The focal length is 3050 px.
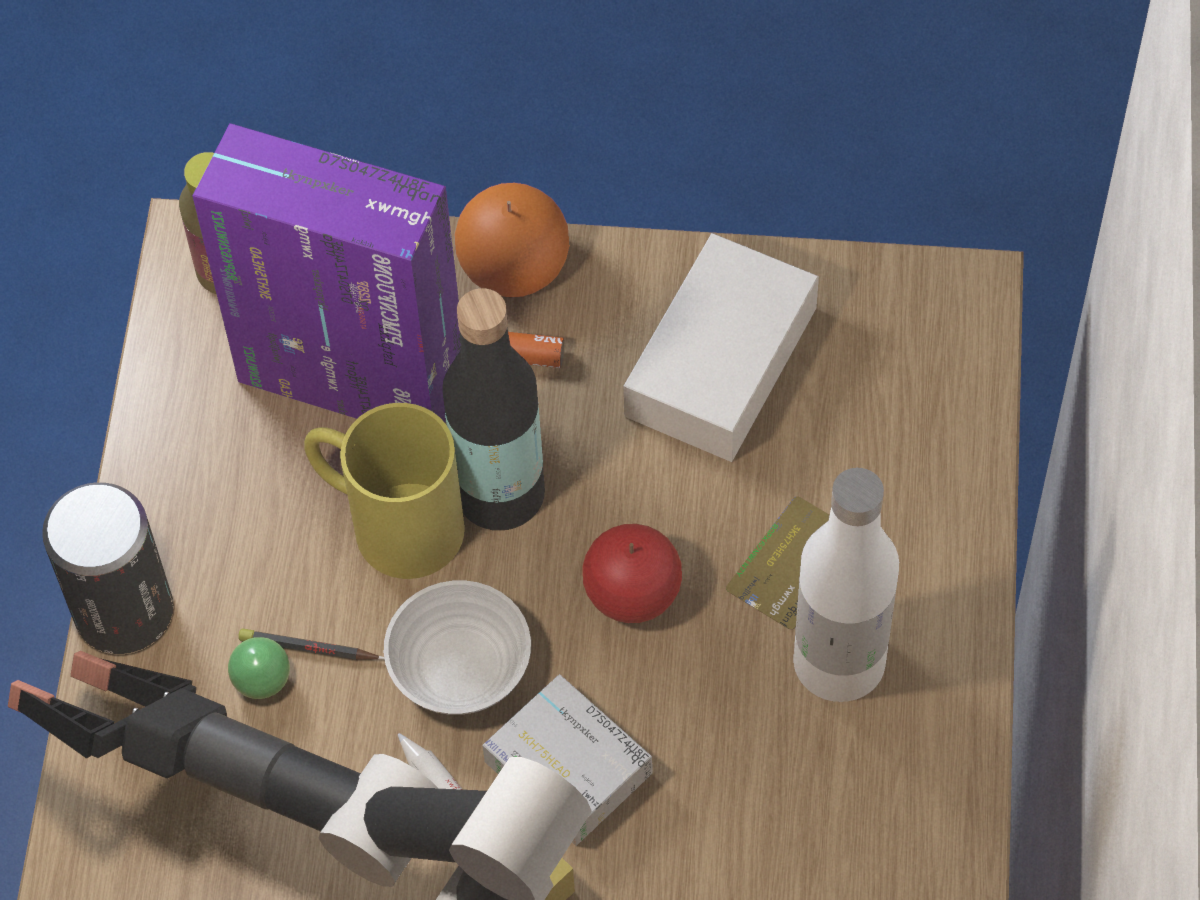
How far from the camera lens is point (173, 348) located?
2.115 meters

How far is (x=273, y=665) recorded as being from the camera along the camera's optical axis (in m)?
1.955

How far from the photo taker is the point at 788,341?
2076 millimetres

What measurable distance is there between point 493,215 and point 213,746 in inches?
17.74

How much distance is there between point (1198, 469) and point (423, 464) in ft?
2.078

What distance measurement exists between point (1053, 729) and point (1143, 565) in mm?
505

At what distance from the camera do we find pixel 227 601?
2.018 meters

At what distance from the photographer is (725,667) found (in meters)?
1.986

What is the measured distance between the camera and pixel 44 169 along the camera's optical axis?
295.7 centimetres

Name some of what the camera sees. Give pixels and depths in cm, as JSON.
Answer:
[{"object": "mug", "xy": [397, 468], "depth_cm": 203.4}, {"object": "bottle", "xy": [846, 593], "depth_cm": 184.5}]

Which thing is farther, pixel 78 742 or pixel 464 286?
pixel 464 286

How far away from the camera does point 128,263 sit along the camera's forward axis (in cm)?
290.1

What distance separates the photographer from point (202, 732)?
1828 millimetres

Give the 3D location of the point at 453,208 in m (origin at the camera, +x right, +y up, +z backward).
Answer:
(-0.140, 0.231, -2.924)

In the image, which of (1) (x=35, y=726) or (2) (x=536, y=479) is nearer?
(2) (x=536, y=479)

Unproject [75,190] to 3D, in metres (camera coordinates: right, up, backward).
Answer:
(-0.506, 0.250, -2.944)

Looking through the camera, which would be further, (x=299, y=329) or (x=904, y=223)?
(x=904, y=223)

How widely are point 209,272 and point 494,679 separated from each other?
0.363 metres
